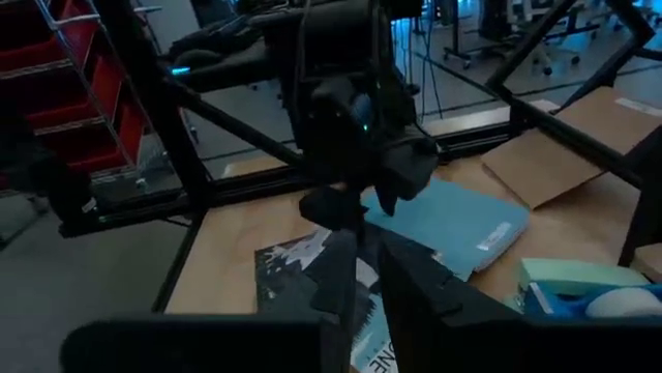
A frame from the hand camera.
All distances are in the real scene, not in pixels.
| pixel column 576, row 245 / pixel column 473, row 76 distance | 276.2 cm |
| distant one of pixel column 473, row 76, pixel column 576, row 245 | pixel column 473, row 76 |
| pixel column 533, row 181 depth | 49.1 cm |
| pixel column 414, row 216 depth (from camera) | 48.8 cm |
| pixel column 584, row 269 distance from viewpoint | 30.8 cm |
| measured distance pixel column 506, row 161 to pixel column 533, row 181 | 6.7 cm |
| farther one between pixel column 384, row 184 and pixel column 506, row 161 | pixel column 506, row 161 |
